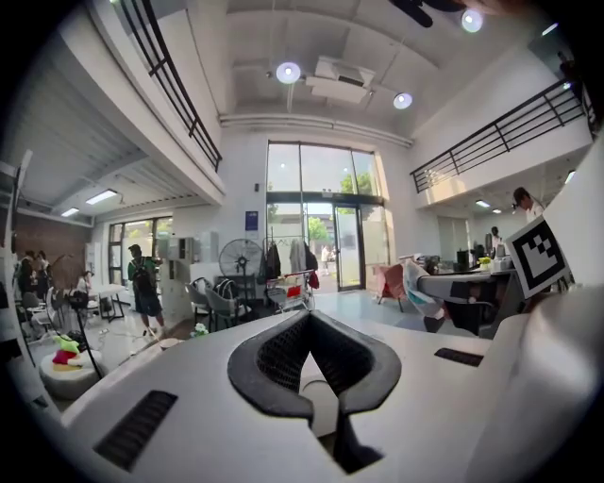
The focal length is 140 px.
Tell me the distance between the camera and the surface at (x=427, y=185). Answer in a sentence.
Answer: Measured from the camera, the surface at (x=427, y=185) is 354 cm away.
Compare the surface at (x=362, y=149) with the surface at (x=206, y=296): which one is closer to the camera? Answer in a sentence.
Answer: In this photo, of the surface at (x=362, y=149) and the surface at (x=206, y=296), the one closer to the camera is the surface at (x=206, y=296).
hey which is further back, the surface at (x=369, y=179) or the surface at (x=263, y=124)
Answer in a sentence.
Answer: Between the surface at (x=369, y=179) and the surface at (x=263, y=124), the greater distance from the camera belongs to the surface at (x=369, y=179).
